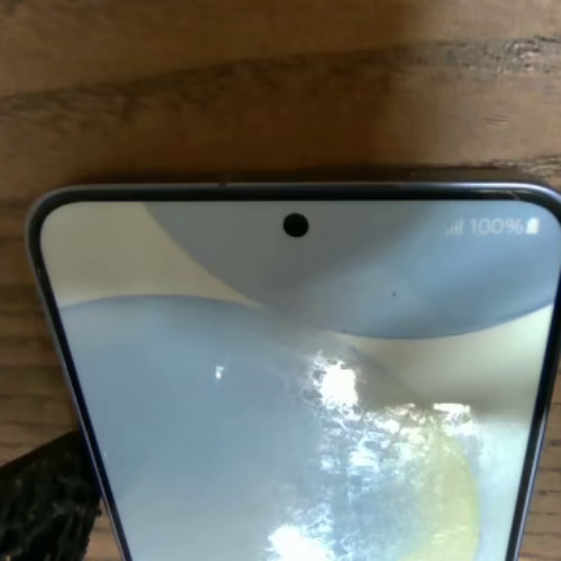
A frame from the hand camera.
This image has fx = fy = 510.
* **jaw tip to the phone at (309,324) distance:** 33 mm.
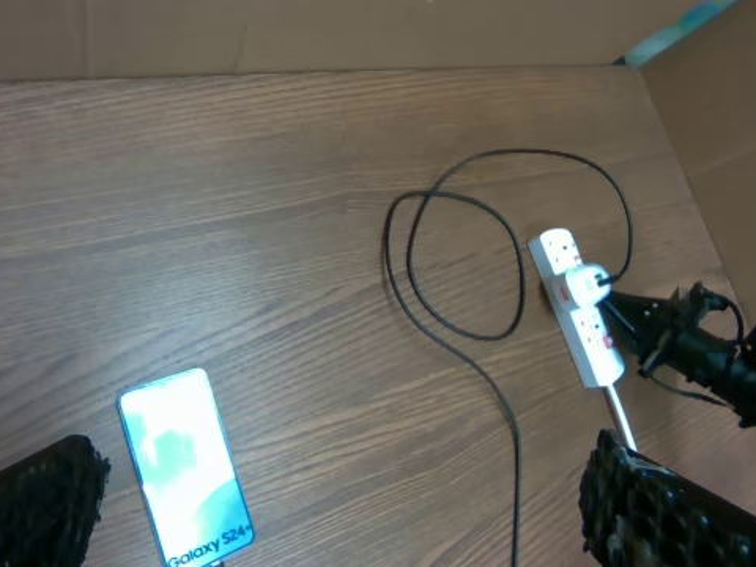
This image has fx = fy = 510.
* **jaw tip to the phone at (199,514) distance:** 393 mm.
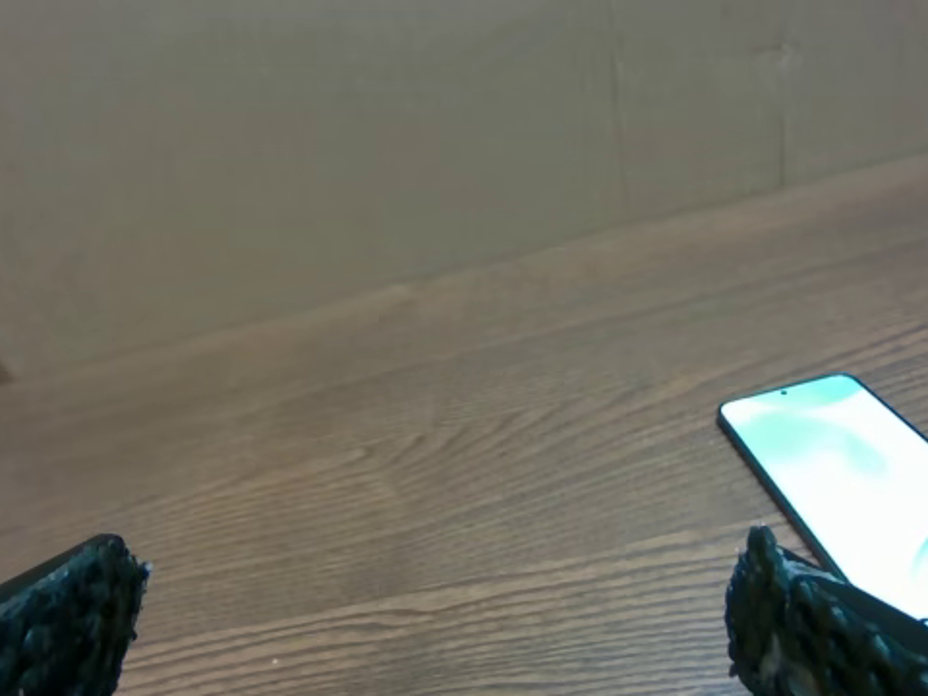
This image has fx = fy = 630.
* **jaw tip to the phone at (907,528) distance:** 259 mm.
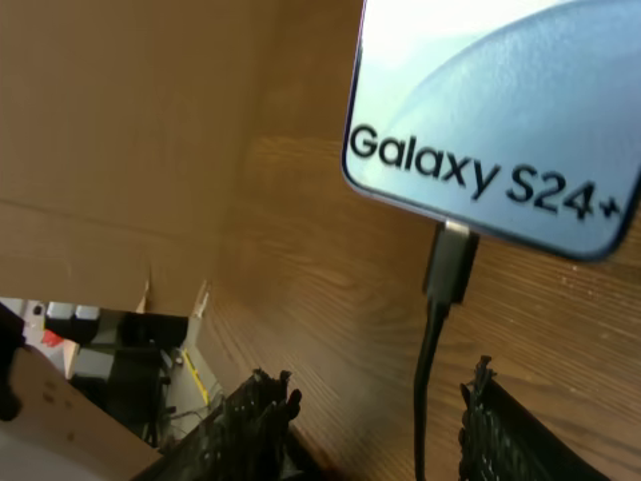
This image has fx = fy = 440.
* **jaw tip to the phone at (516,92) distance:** 75 mm.
